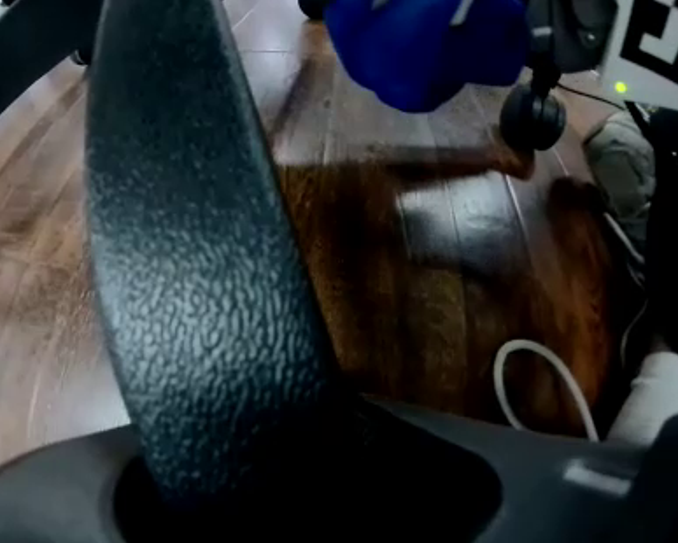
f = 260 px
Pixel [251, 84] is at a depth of 23.2 centimetres.
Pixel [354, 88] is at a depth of 24.6 centimetres.
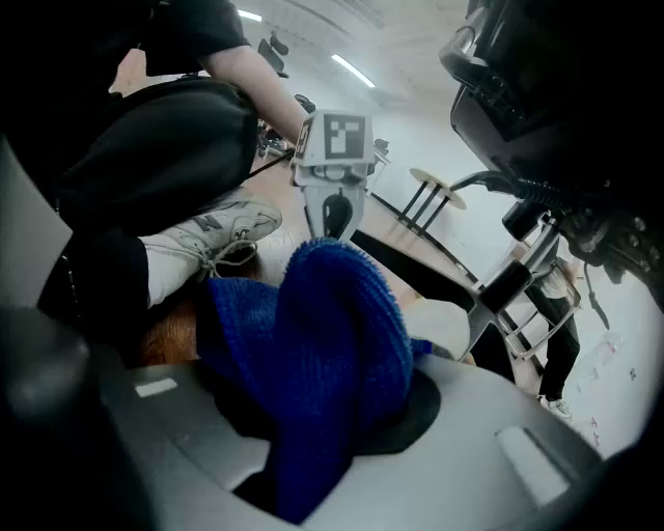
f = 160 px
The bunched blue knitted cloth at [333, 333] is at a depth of 5.8 centimetres.
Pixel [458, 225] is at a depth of 195.5 centimetres.
